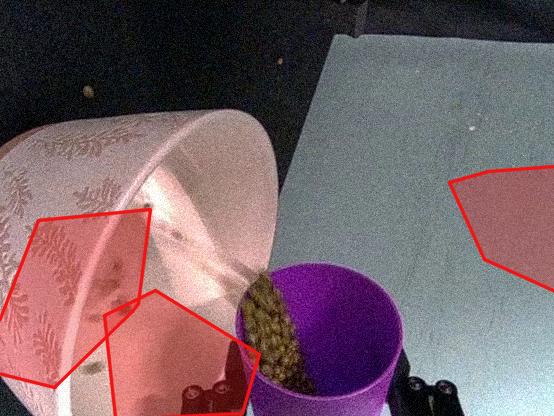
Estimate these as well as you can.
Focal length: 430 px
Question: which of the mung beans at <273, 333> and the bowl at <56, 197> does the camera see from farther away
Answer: the mung beans

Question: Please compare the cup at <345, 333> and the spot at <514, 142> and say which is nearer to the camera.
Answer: the cup at <345, 333>

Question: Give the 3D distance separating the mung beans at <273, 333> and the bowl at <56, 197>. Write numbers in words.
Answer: nine centimetres

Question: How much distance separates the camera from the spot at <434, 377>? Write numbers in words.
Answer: sixty-five centimetres

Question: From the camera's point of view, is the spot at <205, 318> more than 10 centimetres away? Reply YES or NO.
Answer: YES

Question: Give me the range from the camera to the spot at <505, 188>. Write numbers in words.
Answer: sixty-eight centimetres

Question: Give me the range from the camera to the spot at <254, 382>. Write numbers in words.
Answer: fourteen centimetres

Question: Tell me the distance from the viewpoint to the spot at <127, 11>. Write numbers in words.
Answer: twenty centimetres

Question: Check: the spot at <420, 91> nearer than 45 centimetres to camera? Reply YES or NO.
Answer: NO

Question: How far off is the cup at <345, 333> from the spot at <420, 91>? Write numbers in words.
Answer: sixty-nine centimetres

